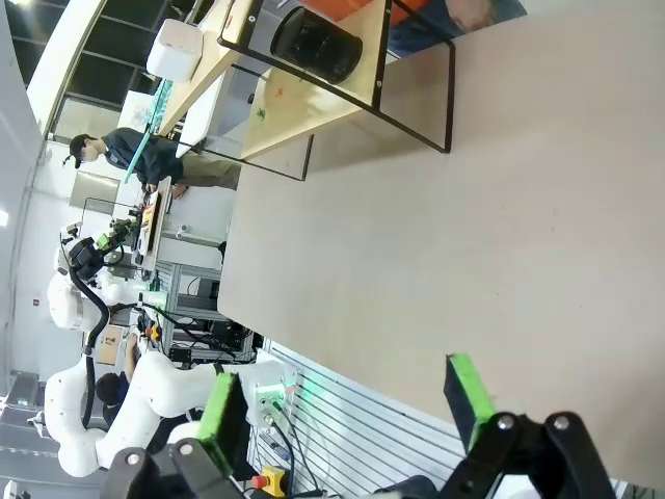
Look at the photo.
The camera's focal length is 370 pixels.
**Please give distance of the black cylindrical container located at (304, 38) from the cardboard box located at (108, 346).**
About 123.5 in

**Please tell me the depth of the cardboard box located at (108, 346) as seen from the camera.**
About 107.4 in

